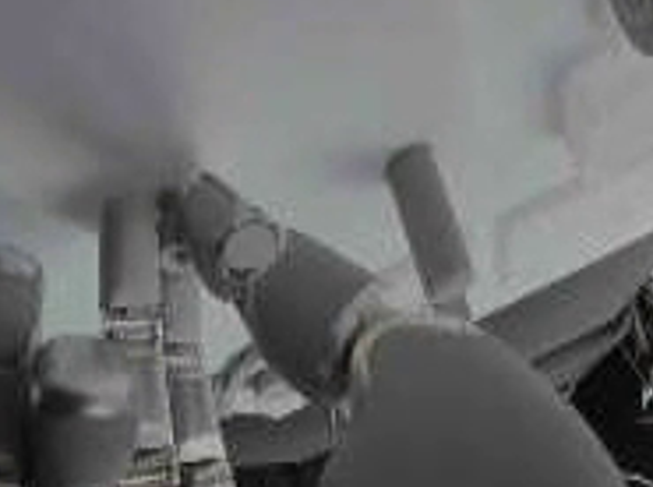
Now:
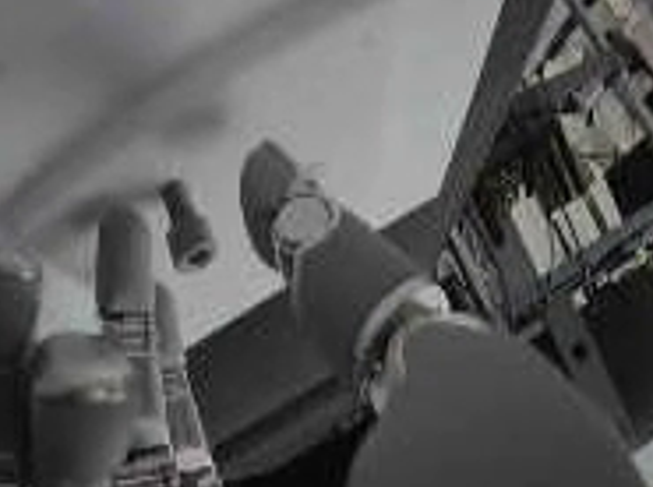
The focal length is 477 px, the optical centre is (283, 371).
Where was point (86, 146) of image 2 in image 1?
[549, 195]
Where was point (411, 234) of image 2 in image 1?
[650, 244]
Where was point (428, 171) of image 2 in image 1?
out of view
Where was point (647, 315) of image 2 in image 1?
out of view
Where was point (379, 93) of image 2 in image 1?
out of view
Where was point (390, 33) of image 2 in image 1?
out of view
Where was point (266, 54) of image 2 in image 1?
[630, 164]
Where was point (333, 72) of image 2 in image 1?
[650, 168]
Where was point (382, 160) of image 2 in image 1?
out of view
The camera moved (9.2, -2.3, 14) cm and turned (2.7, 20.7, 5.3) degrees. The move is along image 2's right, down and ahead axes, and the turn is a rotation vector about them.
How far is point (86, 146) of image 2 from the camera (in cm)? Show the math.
In image 1: (549, 195)
Lens distortion: too large to triangulate
Estimated depth ~ 10.7 cm
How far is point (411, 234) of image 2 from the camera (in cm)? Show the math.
In image 1: (650, 244)
Lens distortion: too large to triangulate
Estimated depth ~ 31.0 cm
